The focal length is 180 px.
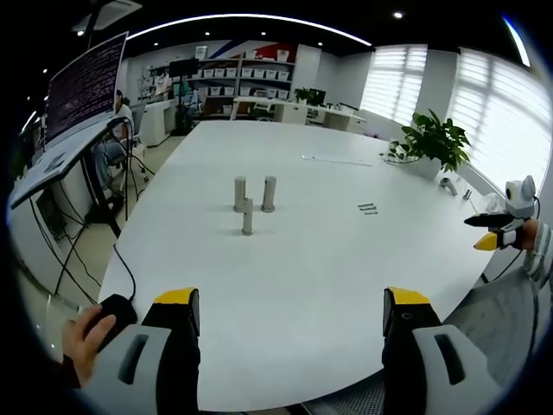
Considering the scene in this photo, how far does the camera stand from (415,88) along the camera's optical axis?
2.041m

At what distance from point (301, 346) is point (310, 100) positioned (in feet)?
12.324

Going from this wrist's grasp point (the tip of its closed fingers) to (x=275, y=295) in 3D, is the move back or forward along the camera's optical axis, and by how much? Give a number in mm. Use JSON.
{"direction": "forward", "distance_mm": 95}

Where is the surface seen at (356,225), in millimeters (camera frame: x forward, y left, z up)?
(347, -136, -27)

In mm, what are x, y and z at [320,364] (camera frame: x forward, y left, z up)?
(145, -35, -165)

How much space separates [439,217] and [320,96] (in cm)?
361.4

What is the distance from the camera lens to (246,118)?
163.67 inches

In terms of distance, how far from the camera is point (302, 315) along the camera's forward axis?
0.194 m

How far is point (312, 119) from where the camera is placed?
4127 mm

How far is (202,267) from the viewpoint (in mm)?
222

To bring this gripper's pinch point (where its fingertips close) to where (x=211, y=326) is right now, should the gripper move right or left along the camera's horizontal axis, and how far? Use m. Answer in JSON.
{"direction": "left", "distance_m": 0.089}

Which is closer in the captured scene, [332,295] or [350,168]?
[332,295]

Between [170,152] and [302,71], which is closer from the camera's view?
[170,152]

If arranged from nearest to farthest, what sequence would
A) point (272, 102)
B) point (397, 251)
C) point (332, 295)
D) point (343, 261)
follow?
point (332, 295), point (343, 261), point (397, 251), point (272, 102)

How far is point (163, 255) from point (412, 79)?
3833 mm

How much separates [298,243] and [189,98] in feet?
12.865

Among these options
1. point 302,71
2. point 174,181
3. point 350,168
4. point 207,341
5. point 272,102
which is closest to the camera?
point 207,341

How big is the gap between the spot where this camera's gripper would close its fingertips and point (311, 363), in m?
0.110

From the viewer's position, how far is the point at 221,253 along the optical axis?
247 mm

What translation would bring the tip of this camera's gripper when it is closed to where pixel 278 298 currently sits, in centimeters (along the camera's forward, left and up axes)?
(9.3, 1.5, -4.9)

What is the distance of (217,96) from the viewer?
3.931 metres

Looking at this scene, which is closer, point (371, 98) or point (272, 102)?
point (272, 102)

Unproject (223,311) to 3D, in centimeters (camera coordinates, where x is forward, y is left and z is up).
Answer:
(18.1, 7.5, -11.6)

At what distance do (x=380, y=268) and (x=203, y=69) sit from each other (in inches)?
215.80

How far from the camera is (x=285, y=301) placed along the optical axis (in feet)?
0.676

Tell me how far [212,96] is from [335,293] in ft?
17.301

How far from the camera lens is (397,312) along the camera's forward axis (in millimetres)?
72
